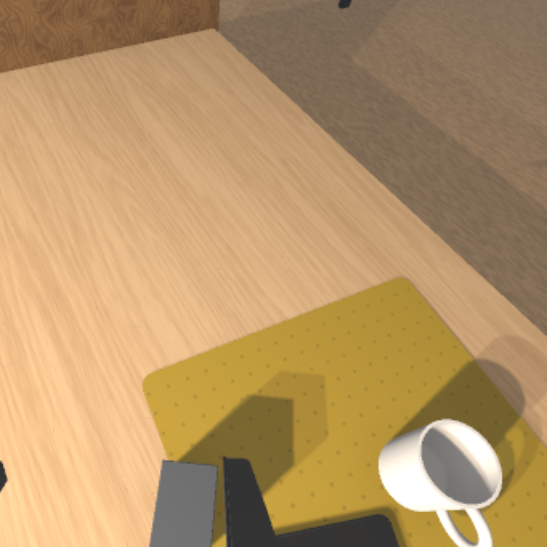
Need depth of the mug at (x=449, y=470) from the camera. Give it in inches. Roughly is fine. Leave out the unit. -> 15
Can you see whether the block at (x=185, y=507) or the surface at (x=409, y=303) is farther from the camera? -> surface at (x=409, y=303)
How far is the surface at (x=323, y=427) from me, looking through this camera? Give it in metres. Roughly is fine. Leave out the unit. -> 0.40
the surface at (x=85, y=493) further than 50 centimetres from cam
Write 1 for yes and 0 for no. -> 0
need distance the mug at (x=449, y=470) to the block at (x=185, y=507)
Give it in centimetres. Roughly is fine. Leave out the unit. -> 27
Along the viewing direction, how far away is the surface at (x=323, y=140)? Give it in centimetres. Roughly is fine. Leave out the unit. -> 70
